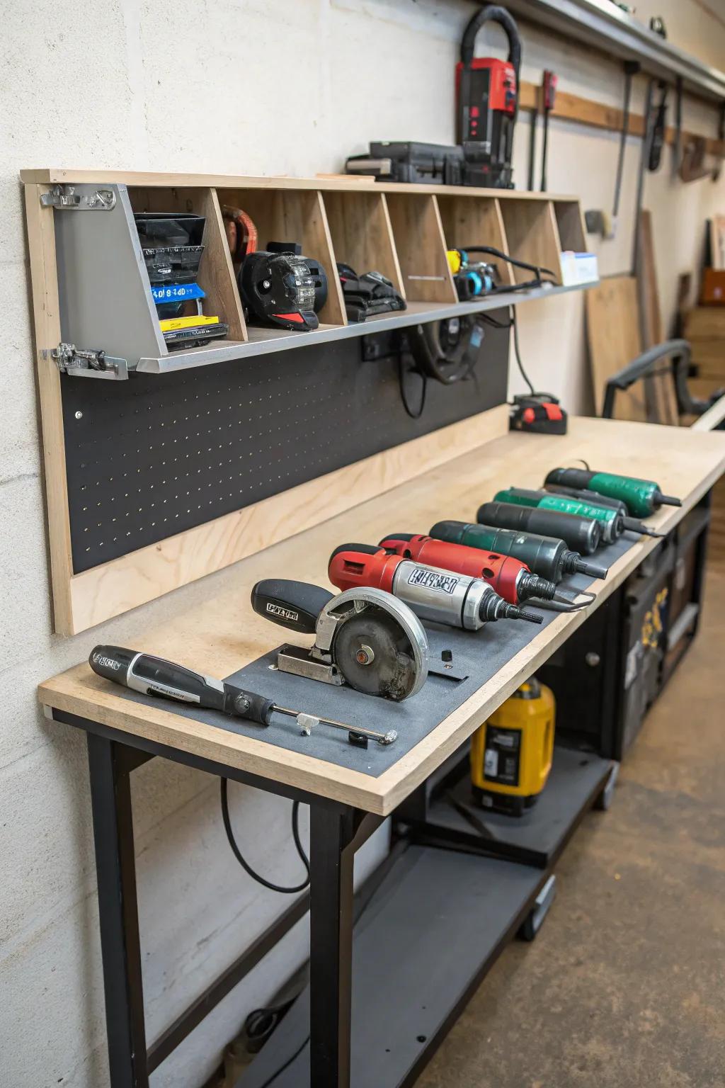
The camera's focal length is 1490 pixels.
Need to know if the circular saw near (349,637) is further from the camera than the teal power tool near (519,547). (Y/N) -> N
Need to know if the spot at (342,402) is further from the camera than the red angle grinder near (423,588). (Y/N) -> Y
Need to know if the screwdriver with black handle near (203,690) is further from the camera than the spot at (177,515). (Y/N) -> N
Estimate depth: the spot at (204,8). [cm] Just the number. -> 220.8
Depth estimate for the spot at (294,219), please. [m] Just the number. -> 2.288
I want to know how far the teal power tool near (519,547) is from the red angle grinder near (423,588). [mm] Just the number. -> 242
